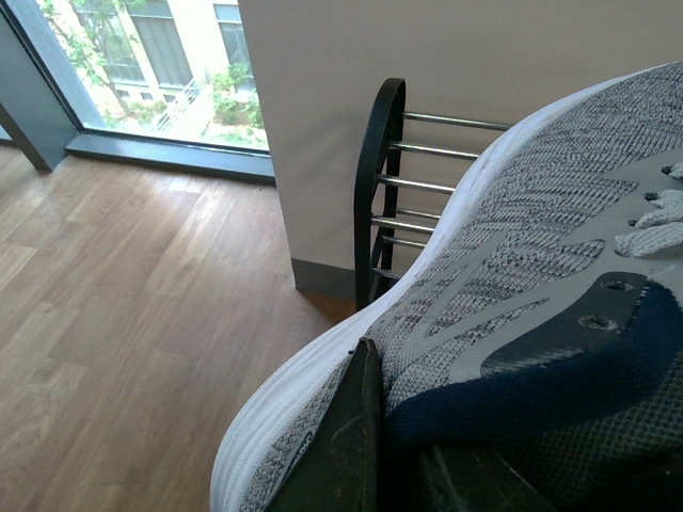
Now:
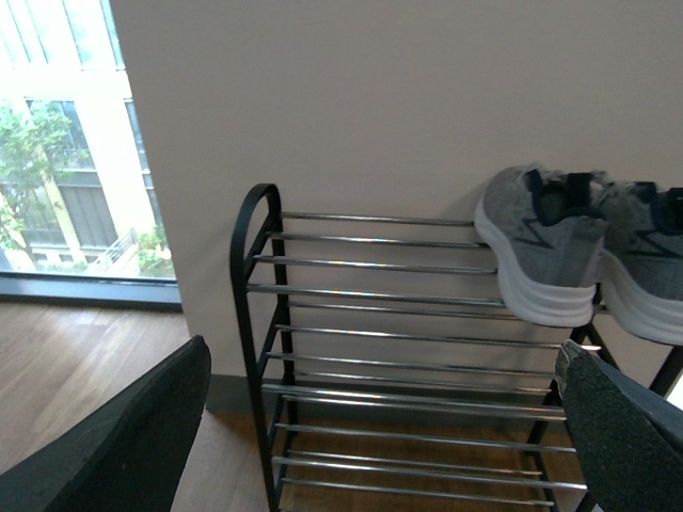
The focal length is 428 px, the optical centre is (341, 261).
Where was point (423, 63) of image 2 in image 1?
out of view
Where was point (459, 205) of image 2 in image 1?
hidden
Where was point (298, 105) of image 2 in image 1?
out of view
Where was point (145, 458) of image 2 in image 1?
on the gripper
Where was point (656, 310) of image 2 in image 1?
out of view
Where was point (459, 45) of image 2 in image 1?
out of view
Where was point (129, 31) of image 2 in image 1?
out of view
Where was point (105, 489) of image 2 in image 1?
on the gripper
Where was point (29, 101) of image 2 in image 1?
out of view
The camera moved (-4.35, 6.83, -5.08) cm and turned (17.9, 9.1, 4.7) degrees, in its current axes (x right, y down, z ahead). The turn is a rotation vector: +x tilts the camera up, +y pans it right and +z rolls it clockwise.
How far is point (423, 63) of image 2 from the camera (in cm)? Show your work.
In image 1: out of view, so can't triangulate
Depth: about 49.5 cm
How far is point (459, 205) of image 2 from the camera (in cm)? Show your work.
In image 1: hidden, so can't triangulate
Depth: about 57.5 cm
